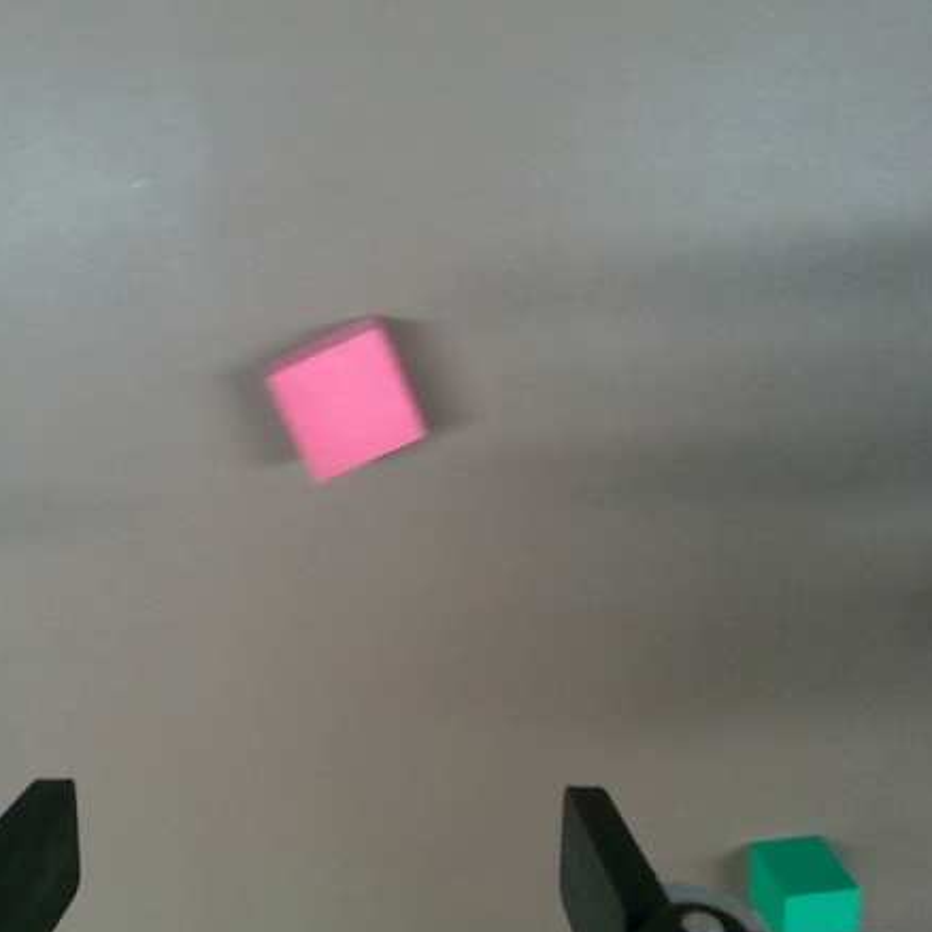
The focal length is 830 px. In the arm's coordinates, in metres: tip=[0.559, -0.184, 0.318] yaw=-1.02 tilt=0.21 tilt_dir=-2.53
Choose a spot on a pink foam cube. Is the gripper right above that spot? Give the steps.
Pink foam cube: at (339, 392)
Going straight down, the gripper lands at: (345, 462)
Gap right in the image ≈ 0.000 m
Gap up in the image ≈ 0.049 m
Image right, in the arm's axes = (cos(yaw), sin(yaw)) = (cos(-1.02), sin(-1.02)) = (0.523, -0.852)
Image up, in the arm's axes = (-sin(yaw), cos(yaw)) = (0.852, 0.523)
Move = gap right · image right + gap up · image up = 0.000 · (0.523, -0.852) + 0.049 · (0.852, 0.523) = (0.042, 0.026) m
New position = tip + move = (0.559, -0.184) + (0.042, 0.026) = (0.601, -0.158) m
Length of the move = √(0.042² + 0.026²) = 0.049 m
Lined up (within 0.02 m)? 0.049 ≥ 0.02, so no
